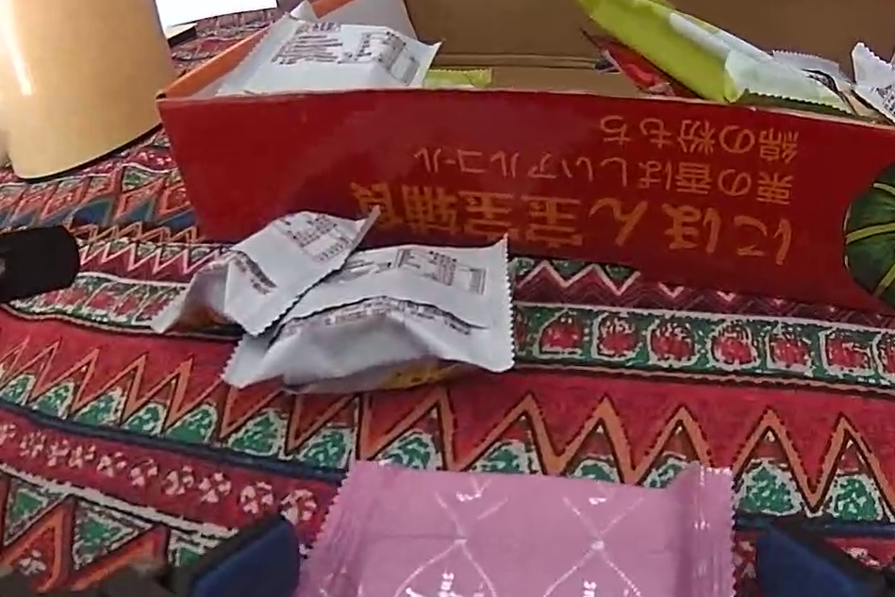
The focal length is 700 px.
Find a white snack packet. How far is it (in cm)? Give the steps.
Position in the image: (399, 317)
Opposite edges: (273, 330), (510, 303)
Size in the image = sqrt((510 - 273)**2 + (330 - 303)**2) = 239 px
True size ~ 6.8 cm
Distance from the camera = focal length * true size / size in the image = 700 * 6.8 / 239 = 19.9 cm
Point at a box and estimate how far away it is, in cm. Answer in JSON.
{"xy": [562, 159], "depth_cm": 21.1}
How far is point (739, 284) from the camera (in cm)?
22.7
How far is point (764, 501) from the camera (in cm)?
16.8
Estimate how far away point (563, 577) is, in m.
0.12
